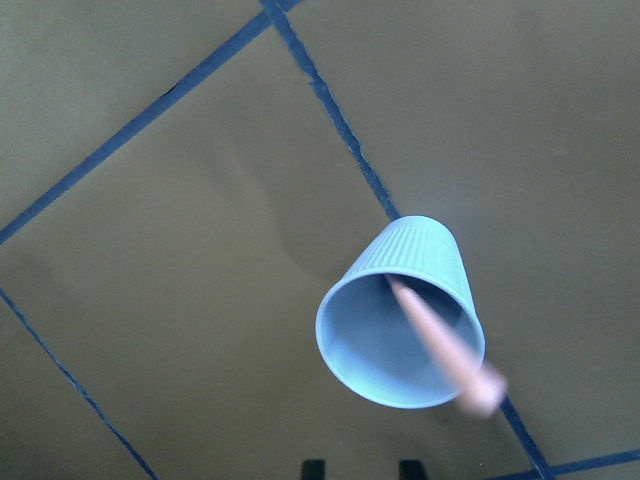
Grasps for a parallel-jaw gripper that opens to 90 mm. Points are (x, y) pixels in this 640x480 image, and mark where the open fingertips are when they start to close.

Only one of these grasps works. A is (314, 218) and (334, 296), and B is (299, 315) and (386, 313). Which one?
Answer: B

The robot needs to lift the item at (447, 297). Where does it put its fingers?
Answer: [[338, 250], [498, 318]]

